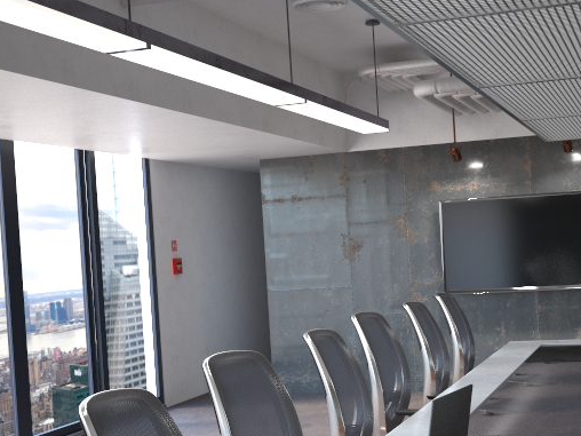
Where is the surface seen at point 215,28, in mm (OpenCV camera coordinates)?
(-556, -1420, 7726)

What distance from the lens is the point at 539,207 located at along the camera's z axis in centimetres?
987

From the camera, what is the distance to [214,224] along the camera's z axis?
1191 cm

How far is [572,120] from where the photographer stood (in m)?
6.84

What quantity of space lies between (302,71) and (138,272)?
261 cm

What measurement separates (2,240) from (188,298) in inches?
123

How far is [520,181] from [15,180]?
481cm

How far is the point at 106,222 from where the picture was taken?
383 inches

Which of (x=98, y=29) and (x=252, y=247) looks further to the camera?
(x=252, y=247)

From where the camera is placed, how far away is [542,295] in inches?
393

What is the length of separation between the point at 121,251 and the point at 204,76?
16.5ft

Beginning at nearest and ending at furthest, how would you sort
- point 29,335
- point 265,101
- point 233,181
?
1. point 265,101
2. point 29,335
3. point 233,181

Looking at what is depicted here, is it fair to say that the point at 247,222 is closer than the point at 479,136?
No

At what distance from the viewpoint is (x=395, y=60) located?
10.0 m

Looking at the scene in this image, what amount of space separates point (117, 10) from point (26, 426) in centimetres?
377

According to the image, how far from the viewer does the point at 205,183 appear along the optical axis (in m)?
11.8

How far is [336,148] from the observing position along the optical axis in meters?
10.4

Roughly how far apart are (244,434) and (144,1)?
341 cm

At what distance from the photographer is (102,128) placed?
7.74m

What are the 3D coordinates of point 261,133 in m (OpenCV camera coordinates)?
(-0.24, -0.71, 8.58)

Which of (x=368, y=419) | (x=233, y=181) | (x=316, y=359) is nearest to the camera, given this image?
(x=316, y=359)

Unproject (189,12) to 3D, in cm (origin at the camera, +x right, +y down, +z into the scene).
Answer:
(-71, -145, 732)
